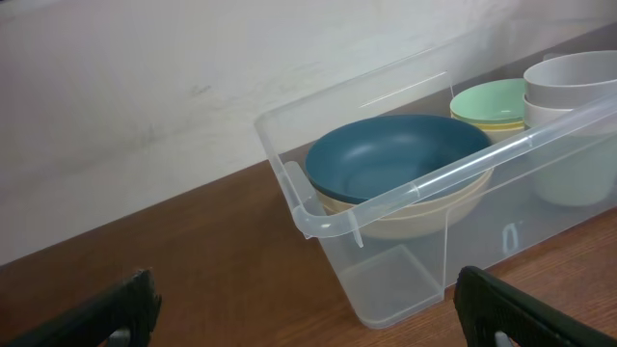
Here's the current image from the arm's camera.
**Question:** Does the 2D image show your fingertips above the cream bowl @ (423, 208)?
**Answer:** no

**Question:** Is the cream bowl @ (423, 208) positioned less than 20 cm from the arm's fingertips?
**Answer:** yes

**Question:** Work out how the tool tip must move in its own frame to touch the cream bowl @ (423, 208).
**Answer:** right by 7.3 cm, down by 3.5 cm and forward by 9.9 cm

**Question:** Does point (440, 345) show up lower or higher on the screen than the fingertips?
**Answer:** lower

